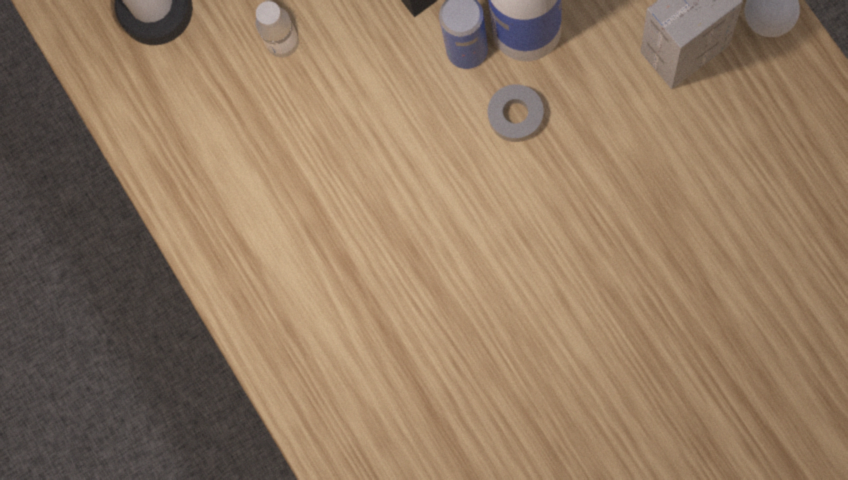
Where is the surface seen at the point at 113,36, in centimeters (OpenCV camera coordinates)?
(-40.4, -26.5, 210.7)

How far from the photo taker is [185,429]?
267.5 centimetres

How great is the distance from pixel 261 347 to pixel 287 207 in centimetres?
18.0

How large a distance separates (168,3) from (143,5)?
0.180 ft

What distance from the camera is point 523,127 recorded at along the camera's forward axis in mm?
2016

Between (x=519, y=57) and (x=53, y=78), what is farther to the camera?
(x=53, y=78)

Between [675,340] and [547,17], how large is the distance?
419 mm

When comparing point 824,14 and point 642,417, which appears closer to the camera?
point 642,417

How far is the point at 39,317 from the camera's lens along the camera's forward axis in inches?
107.69

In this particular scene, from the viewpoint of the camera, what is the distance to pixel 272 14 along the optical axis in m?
1.980

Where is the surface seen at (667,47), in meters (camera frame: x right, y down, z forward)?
(0.289, -0.228, 1.921)

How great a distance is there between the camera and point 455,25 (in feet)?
6.333

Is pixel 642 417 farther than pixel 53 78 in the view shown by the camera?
No

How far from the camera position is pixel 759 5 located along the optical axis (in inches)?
77.99

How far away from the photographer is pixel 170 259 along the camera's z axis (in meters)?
2.037

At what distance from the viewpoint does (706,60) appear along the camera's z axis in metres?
2.020

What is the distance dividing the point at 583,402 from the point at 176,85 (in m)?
0.659
